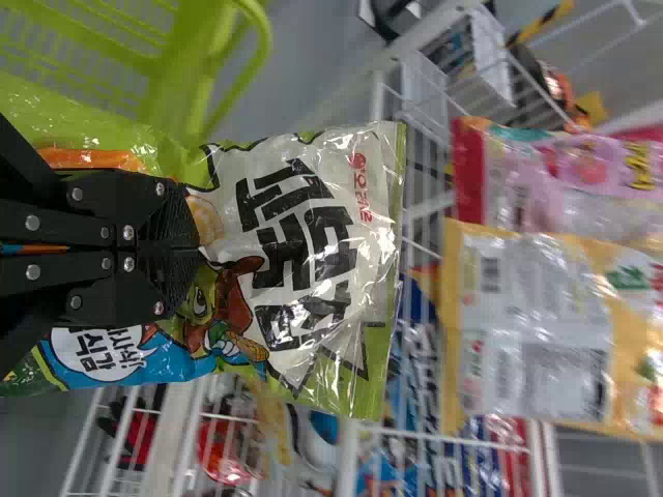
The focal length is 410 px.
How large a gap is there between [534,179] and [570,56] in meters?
1.79

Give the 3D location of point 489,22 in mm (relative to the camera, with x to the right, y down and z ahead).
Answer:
(774, -1134, 2042)

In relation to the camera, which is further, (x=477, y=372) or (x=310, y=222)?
(x=477, y=372)

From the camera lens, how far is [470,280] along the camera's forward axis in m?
0.35

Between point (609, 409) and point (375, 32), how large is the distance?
233.3 cm

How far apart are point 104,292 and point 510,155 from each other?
1.339 feet

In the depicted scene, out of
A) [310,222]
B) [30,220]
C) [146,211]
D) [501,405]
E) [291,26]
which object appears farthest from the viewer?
[291,26]

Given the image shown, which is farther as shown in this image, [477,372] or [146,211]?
[477,372]

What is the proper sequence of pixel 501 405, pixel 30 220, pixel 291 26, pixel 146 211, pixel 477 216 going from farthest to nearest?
pixel 291 26
pixel 477 216
pixel 501 405
pixel 146 211
pixel 30 220

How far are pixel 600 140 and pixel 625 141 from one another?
0.087 ft

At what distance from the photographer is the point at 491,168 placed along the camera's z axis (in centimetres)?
42.5

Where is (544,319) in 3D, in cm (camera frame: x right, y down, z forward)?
(16.7, 5.9, 32.6)

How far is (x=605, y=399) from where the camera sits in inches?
12.31

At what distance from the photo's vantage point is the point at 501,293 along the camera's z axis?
340 mm

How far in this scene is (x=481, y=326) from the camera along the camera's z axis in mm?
338

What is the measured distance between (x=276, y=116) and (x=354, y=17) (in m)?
0.93

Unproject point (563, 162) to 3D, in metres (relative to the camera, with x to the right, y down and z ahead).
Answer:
(0.232, -0.086, 0.415)

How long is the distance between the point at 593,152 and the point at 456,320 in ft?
0.78

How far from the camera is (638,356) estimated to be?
1.036ft

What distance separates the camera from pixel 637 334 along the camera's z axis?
318 mm

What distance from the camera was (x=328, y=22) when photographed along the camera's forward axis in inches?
79.67

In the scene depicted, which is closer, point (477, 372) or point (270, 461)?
point (477, 372)

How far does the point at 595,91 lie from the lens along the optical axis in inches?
69.44
